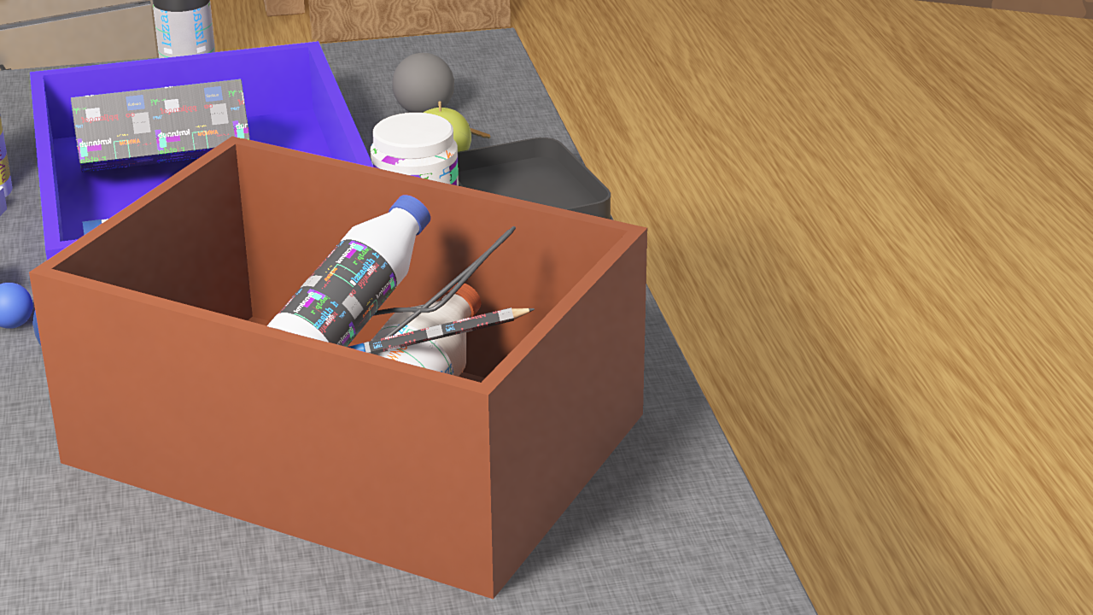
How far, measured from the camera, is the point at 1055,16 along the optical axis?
14.236ft

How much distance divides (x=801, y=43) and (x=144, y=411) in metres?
3.03

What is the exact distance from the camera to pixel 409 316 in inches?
56.12

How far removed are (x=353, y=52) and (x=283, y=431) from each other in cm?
92.3

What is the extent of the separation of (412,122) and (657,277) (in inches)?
61.03

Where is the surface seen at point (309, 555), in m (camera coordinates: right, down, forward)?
(-0.171, 0.179, 1.357)

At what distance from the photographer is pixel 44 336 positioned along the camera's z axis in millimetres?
1398

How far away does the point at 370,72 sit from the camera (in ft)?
6.96

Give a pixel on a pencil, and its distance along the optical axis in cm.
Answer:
[441, 330], 138.4 cm

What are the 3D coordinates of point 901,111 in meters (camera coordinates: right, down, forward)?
(0.735, -0.406, 3.887)

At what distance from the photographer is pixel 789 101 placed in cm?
393.5

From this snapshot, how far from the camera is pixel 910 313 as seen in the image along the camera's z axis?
3177 mm

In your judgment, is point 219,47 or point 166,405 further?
point 219,47

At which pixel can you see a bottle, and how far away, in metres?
(356,276), 1.375 metres

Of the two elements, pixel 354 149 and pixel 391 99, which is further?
pixel 391 99

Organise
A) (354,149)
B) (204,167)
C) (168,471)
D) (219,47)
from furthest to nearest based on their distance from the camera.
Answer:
(219,47) → (354,149) → (204,167) → (168,471)

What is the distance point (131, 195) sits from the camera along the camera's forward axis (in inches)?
72.86

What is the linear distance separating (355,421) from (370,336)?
0.31 meters

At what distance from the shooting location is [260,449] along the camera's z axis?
1350 millimetres
